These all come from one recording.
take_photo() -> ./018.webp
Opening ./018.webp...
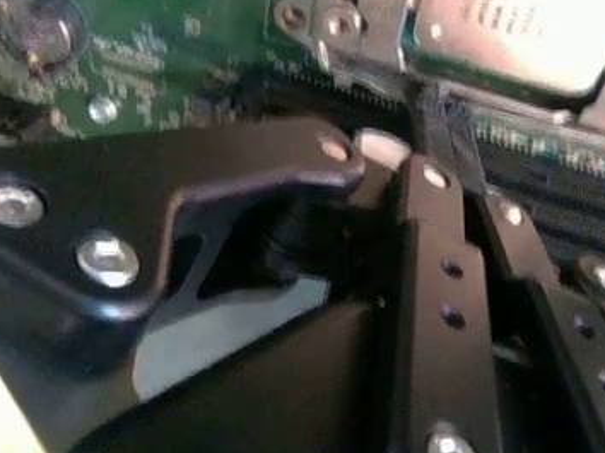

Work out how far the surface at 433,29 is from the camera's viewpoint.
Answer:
approx. 13.3 centimeters
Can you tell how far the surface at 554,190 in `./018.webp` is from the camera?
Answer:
approx. 15.7 centimeters
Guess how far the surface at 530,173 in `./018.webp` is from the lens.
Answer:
approx. 15.6 centimeters
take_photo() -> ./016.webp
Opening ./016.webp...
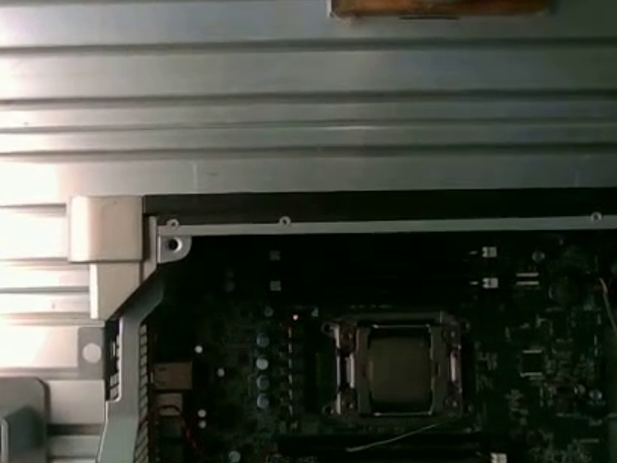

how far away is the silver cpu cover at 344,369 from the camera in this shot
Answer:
approx. 40.5 centimeters
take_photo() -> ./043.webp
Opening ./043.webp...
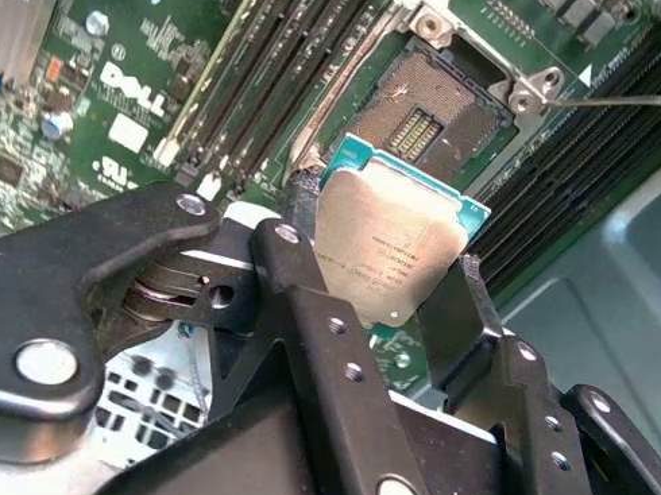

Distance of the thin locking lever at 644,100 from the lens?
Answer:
approx. 16.4 centimeters
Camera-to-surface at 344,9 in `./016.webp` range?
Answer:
approx. 44.1 centimeters
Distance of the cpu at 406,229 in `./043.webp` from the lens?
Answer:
approx. 14.4 centimeters
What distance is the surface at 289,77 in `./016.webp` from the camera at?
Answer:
approx. 44.4 centimeters
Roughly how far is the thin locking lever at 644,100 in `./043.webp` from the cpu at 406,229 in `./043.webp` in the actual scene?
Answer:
approx. 8.8 centimeters
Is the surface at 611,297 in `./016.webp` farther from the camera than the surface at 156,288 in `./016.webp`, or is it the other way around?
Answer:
the surface at 611,297 in `./016.webp`
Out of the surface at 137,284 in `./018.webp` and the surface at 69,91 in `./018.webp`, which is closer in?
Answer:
the surface at 137,284 in `./018.webp`
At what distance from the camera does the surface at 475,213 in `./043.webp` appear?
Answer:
approx. 14.4 centimeters
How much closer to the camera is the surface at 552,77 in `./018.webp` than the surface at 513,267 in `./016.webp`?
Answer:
29.4 centimeters
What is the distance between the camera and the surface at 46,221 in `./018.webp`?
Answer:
approx. 7.6 centimeters
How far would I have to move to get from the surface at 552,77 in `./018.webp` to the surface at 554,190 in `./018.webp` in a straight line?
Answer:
approx. 3.5 centimeters
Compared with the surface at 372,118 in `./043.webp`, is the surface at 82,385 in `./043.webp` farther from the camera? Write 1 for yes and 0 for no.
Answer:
0
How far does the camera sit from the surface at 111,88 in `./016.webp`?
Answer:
approx. 43.4 centimeters
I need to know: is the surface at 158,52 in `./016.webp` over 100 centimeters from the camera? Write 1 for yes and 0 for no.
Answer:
0
